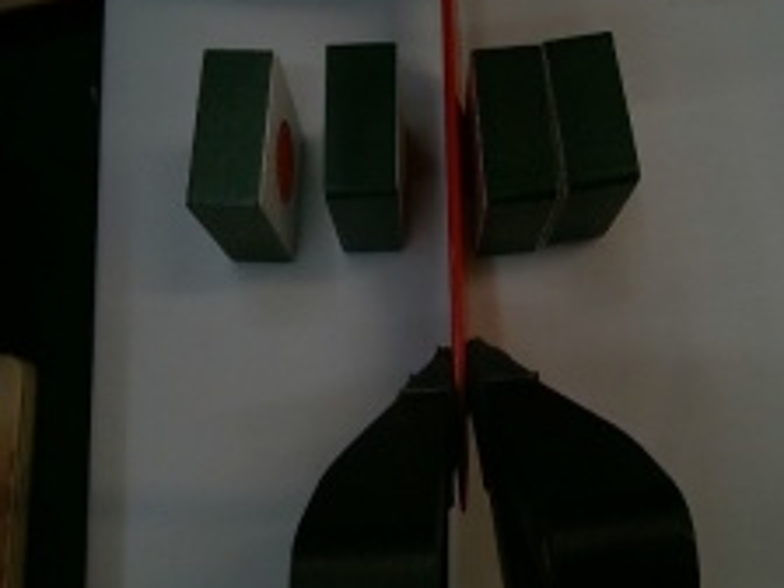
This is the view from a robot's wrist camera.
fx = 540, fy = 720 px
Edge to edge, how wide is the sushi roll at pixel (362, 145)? 2.0 cm.
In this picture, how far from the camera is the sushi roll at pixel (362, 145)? 15.2 cm.
